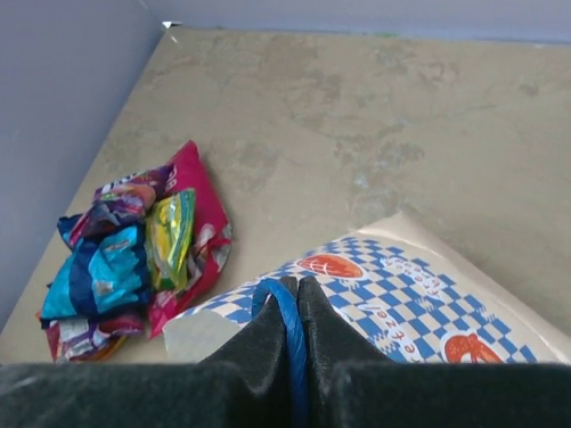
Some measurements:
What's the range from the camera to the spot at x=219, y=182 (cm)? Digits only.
71.1
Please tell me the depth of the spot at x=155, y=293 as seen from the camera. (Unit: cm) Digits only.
62.5
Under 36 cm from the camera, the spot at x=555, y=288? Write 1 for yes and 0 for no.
0
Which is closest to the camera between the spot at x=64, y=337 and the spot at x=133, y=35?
spot at x=64, y=337
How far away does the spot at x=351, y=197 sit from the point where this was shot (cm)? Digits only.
60.2
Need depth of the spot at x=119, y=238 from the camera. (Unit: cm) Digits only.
63.1
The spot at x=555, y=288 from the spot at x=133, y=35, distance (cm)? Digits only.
86.5
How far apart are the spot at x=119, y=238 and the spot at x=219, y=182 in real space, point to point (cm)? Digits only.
17.3
